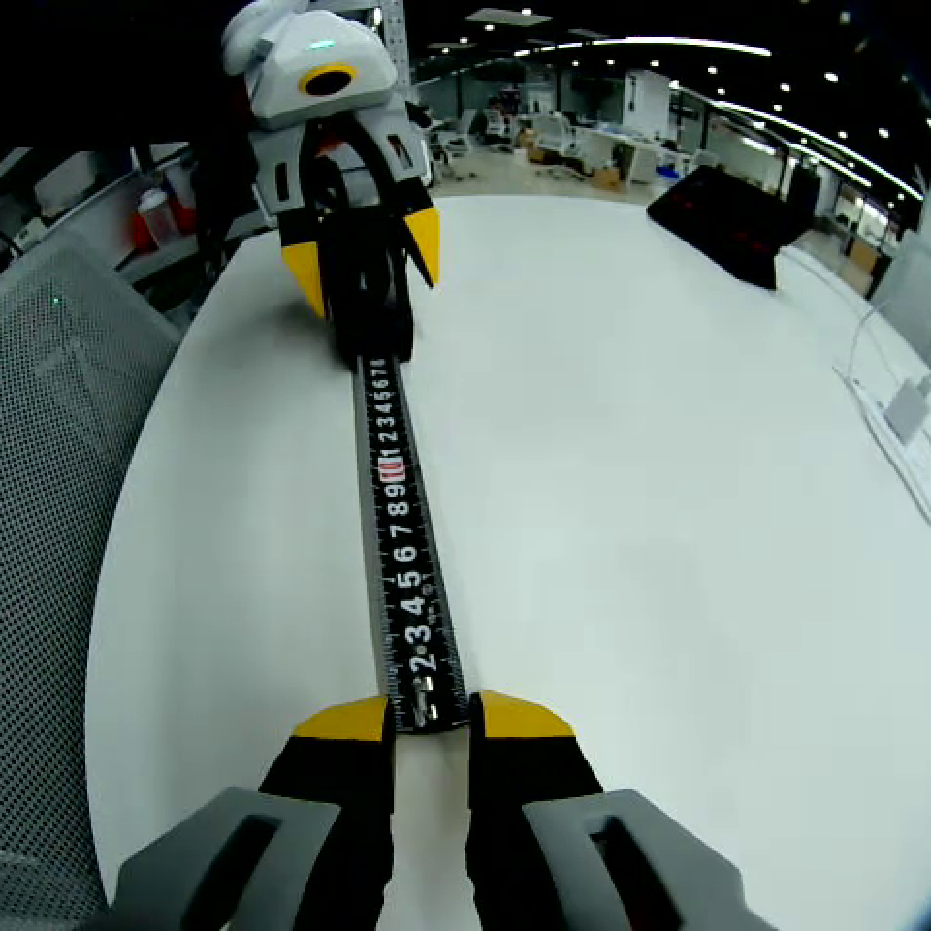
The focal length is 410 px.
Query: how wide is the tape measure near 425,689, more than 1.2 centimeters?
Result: Yes.
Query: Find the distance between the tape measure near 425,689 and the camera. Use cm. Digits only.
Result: 11.7
